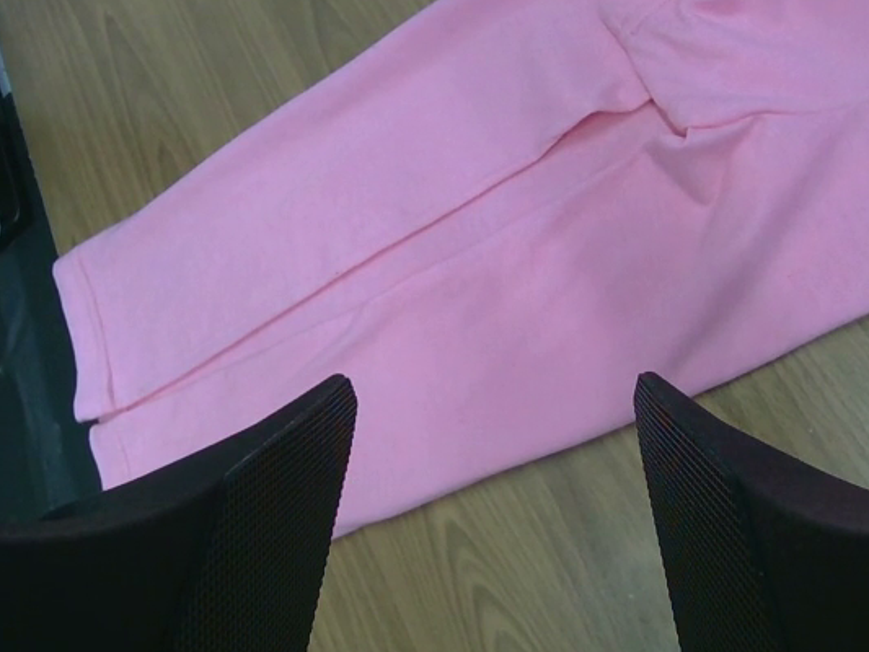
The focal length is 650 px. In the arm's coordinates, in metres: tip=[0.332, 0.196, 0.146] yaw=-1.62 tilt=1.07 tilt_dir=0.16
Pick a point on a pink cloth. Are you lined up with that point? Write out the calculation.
Pink cloth: at (680, 139)
Spot straight below the gripper: (612, 398)
Gap right in the picture ~ 0.034 m
Gap up in the picture ~ 0.104 m
Picture right, in the arm's axes = (cos(yaw), sin(yaw)) = (cos(-1.62), sin(-1.62)) = (-0.049, -0.999)
Picture up, in the arm's axes = (-sin(yaw), cos(yaw)) = (0.999, -0.049)
Move = gap right * picture right + gap up * picture up = 0.034 * (-0.049, -0.999) + 0.104 * (0.999, -0.049) = (0.102, -0.039) m
New position = tip + move = (0.332, 0.196) + (0.102, -0.039) = (0.434, 0.157) m
Length of the move = sqrt(0.102**2 + (-0.039)**2) = 0.109 m
Lined up (within 0.02 m)? 0.109 >= 0.02, so no
